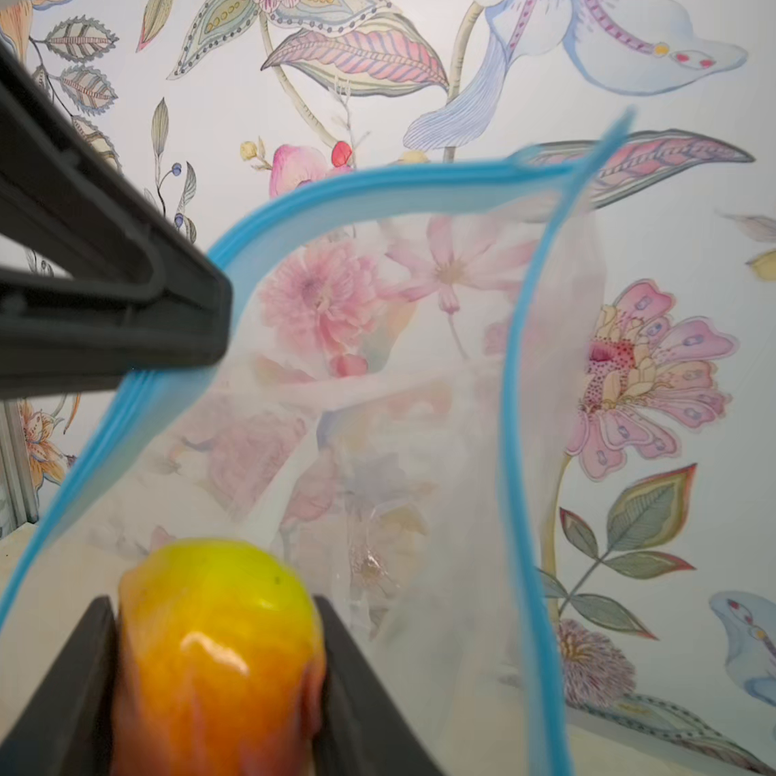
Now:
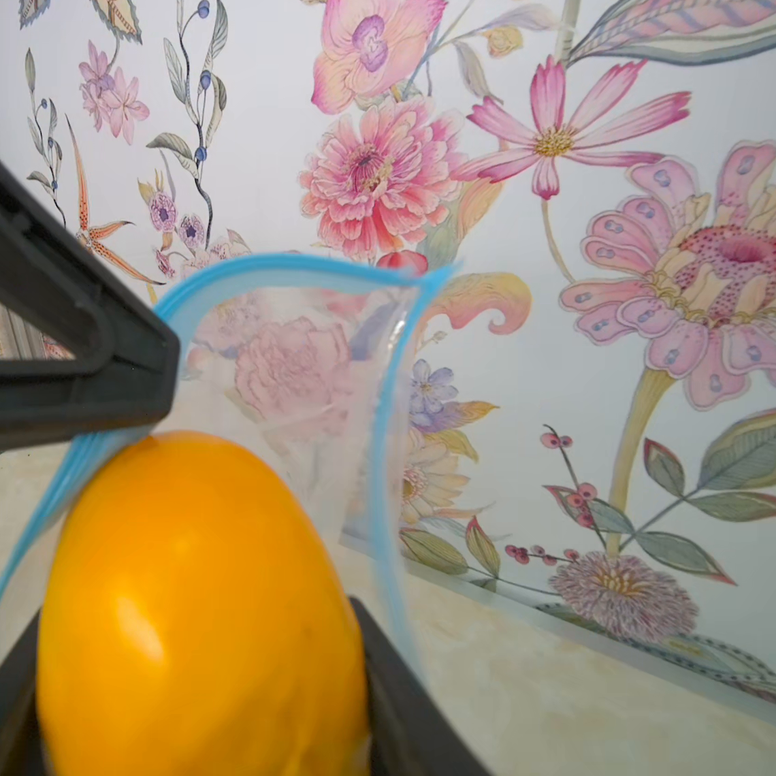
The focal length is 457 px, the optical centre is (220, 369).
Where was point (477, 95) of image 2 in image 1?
[390, 238]
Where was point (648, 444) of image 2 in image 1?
[562, 512]
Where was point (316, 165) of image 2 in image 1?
[272, 286]
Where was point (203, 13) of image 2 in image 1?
[176, 172]
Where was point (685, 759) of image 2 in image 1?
out of view
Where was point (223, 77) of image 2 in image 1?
[193, 218]
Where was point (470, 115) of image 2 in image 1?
[387, 252]
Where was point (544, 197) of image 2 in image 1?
[449, 312]
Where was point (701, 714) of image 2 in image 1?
[650, 772]
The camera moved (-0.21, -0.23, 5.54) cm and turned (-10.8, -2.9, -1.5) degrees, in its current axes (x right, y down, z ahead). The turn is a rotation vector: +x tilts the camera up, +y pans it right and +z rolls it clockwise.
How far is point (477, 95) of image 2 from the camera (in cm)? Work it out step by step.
Same point in image 1: (390, 238)
Lens distortion: small, but non-square pixels can throw off triangulation
Depth by eye ≈ 29.9 cm
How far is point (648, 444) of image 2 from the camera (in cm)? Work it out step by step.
Same point in image 1: (562, 512)
Lens distortion: small, but non-square pixels can throw off triangulation
Depth by eye ≈ 32.8 cm
